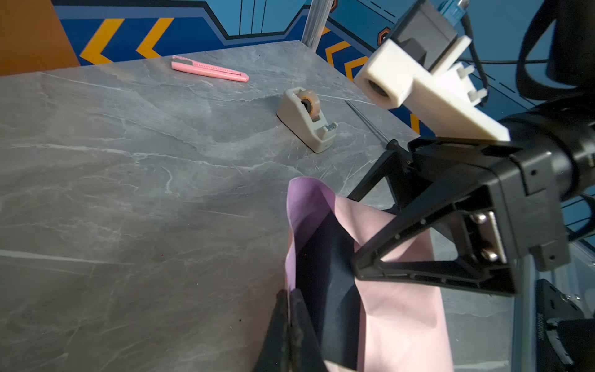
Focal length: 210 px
Query: In a copy of this image mirrored top-to-bottom, is the tape dispenser to the right or left of the pink cutter?
Result: right
Query: Were this image turned on its side counterclockwise, would the pink cutter be shown below or above the tape dispenser?
Result: below
Query: In pixel coordinates where y counts downward from the top row, which of the tape dispenser or the pink cutter has the smaller y value?
Result: the pink cutter
